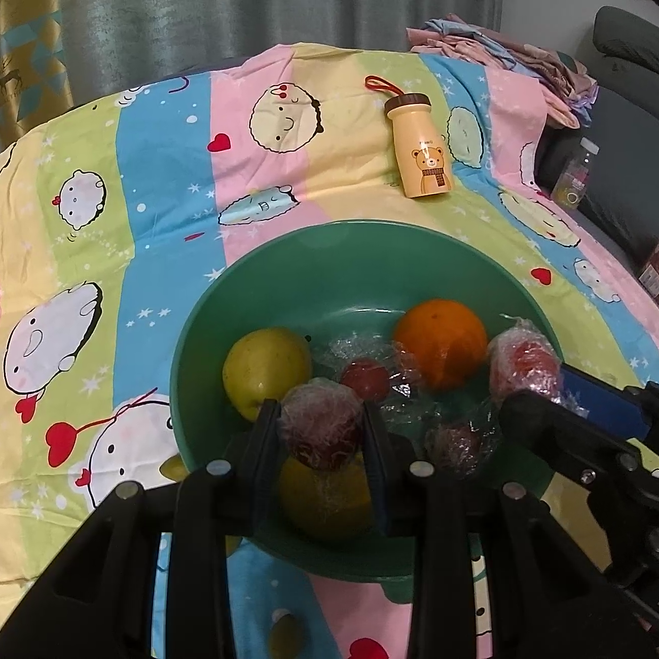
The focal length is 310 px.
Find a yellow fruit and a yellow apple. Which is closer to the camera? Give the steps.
Yellow fruit: at (322, 503), depth ≈ 12.7 cm
Yellow apple: at (264, 366), depth ≈ 16.7 cm
Depths: 12.7 < 16.7
Closer: yellow fruit
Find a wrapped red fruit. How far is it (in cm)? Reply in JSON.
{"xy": [320, 432], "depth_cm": 10.4}
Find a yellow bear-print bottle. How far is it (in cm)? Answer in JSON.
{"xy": [418, 146], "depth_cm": 31.9}
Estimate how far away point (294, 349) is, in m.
0.181
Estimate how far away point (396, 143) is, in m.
0.340
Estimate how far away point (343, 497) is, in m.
0.126
